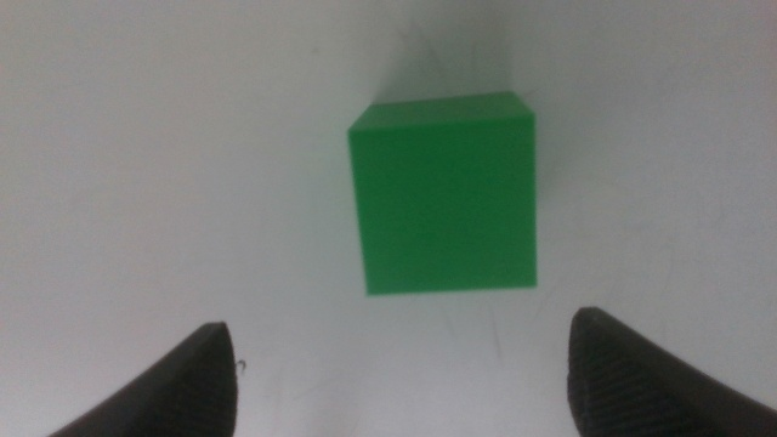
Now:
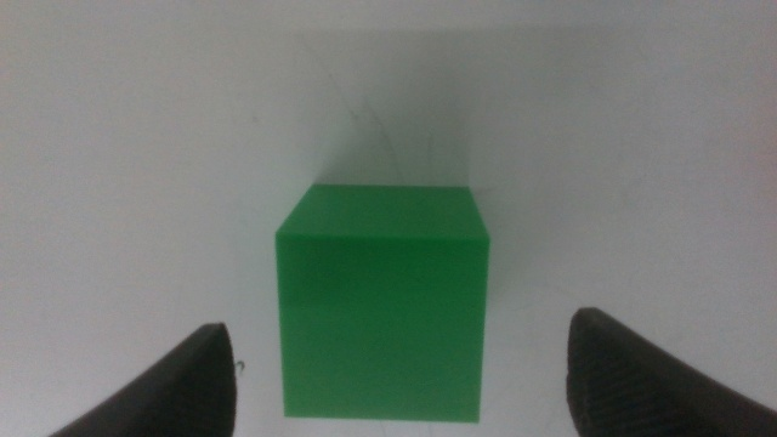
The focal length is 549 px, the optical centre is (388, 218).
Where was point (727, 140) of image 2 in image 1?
[755, 20]
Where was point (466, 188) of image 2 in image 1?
[511, 92]
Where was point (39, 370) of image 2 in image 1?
[150, 295]
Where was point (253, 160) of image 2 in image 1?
[316, 88]
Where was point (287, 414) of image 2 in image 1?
[368, 292]
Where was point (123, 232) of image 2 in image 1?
[210, 164]
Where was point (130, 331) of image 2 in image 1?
[224, 254]
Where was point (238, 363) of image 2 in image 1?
[319, 275]
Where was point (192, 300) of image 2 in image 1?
[274, 221]
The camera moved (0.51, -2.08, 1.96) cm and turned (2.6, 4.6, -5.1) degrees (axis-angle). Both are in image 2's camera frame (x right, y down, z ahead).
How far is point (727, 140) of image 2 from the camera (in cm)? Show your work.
Match in image 1: (755, 20)
Lens distortion: small
Corrected for the turn = (755, 20) rotated by (-2.6, -4.6, 5.1) degrees = (704, 86)
Shift in y = 86 - 140 = -54 px
Pixels from centre = 86 - 218 = -132 px
Depth = (focal length * move down - pixels from centre * move ahead) / shift = (549 * (-2.08) - (-132) * 1.96) / (-54) = (-1141.92 - (-258.72)) / (-54) = -883.2 / (-54) = 16.4 cm
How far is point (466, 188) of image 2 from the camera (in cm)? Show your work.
Match in image 1: (511, 92)
Lens distortion: small
Corrected for the turn = (511, 92) rotated by (-2.6, -4.6, 5.1) degrees = (474, 129)
Shift in y = 129 - 188 = -59 px
Pixels from centre = 129 - 218 = -89 px
Depth = (focal length * move down - pixels from centre * move ahead) / shift = (549 * (-2.08) - (-89) * 1.96) / (-59) = (-1141.92 - (-174.44)) / (-59) = -967.48 / (-59) = 16.4 cm
